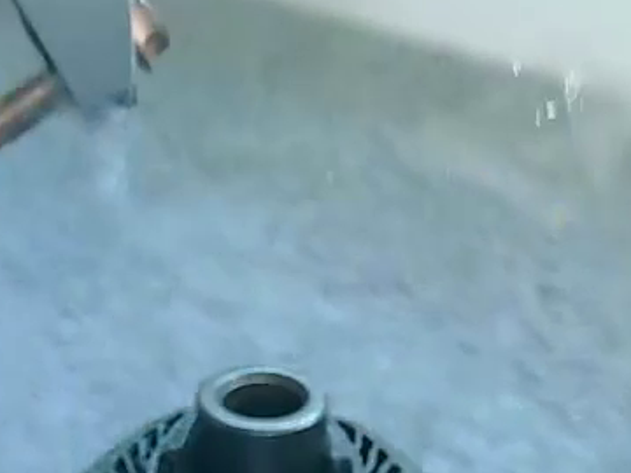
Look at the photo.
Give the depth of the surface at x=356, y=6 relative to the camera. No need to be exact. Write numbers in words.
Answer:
fifty-four centimetres
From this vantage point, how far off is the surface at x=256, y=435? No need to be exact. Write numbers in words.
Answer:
eleven centimetres
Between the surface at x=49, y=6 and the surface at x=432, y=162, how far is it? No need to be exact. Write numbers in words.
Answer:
twenty-nine centimetres
